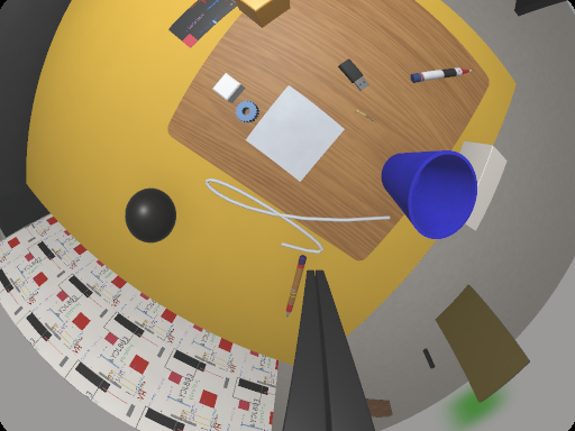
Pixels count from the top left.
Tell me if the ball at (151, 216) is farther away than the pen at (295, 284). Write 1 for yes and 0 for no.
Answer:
0
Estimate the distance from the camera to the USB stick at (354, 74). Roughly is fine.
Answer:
7 in.
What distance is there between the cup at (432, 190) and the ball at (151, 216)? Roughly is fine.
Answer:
12 in.
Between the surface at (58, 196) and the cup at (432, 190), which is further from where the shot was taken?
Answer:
The surface at (58, 196).
